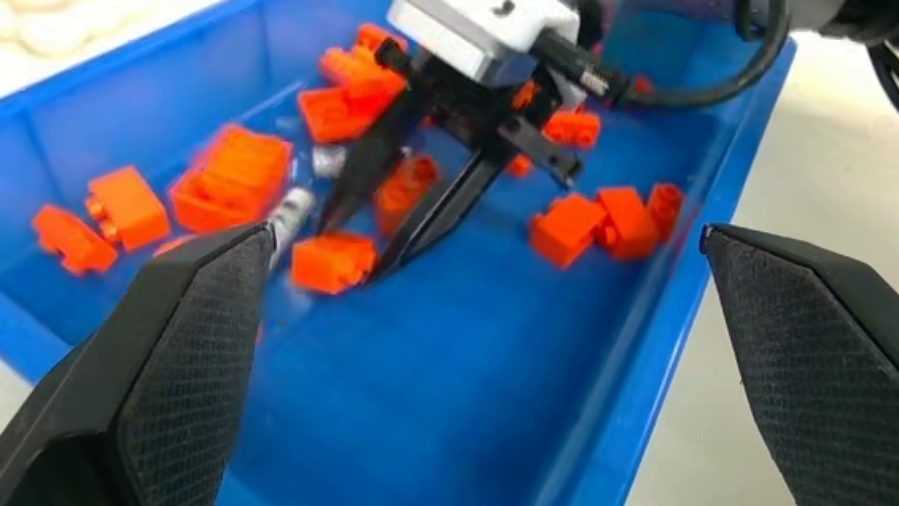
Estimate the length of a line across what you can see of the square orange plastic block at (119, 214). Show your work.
True size: about 2.3 cm
Edges: (100, 227), (154, 193)
Size in the image = sqrt((154 - 100)^2 + (227 - 193)^2) = 64 px
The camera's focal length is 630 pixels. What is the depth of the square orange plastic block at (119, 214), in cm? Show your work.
Distance from the camera = focal length * true size / size in the image = 630 * 2.3 / 64 = 22.6 cm
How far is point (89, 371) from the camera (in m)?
0.06
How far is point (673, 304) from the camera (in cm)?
17.9
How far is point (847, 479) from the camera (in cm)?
6.7
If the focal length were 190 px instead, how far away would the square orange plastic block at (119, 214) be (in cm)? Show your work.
Distance from the camera = focal length * true size / size in the image = 190 * 2.3 / 64 = 6.8 cm
